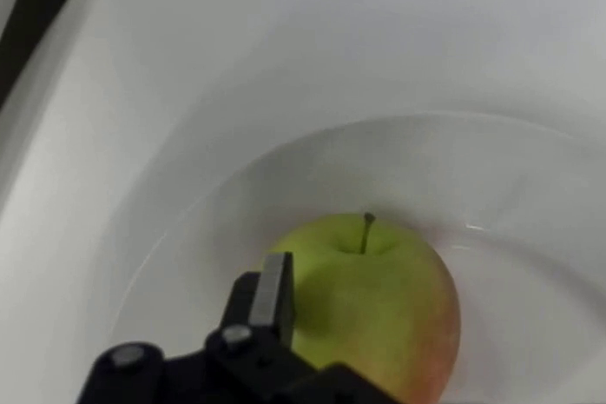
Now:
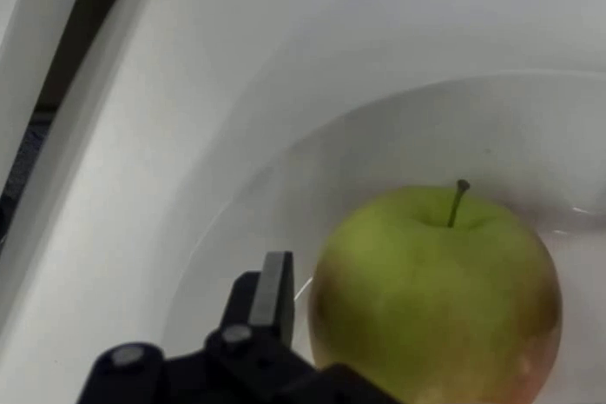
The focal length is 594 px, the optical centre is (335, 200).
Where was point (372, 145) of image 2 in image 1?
[298, 177]
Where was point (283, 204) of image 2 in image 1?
[216, 232]
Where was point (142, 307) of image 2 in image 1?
[77, 336]
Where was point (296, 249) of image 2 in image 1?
[228, 273]
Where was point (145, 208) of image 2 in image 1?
[77, 236]
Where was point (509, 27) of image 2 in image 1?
[416, 71]
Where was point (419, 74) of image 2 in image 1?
[338, 111]
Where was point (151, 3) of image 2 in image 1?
[81, 39]
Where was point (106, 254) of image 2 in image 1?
[37, 282]
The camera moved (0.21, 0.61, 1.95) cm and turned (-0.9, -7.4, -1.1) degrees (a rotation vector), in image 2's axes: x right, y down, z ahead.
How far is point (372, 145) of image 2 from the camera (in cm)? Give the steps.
Same point in image 1: (298, 177)
Lens distortion: small
Without the rotation = (298, 177) rotated by (0.9, 7.4, 1.1) degrees = (375, 168)
Shift in y = 168 - 145 = 23 px
Pixels from centre = 168 - 200 = -32 px
Depth = (focal length × move down - pixels from centre × move ahead) / shift = (594 × 0.61 - (-32) × 1.95) / 23 = (362.34 - (-62.4)) / 23 = 424.74 / 23 = 18.5 cm
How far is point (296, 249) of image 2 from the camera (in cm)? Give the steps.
Same point in image 1: (228, 273)
Lens distortion: small
Without the rotation = (228, 273) rotated by (0.9, 7.4, 1.1) degrees = (305, 261)
Shift in y = 261 - 249 = 12 px
Pixels from centre = 261 - 200 = 61 px
Depth = (focal length × move down - pixels from centre × move ahead) / shift = (594 × 0.61 - 61 × 1.95) / 12 = (362.34 - 118.95) / 12 = 243.39 / 12 = 20.3 cm
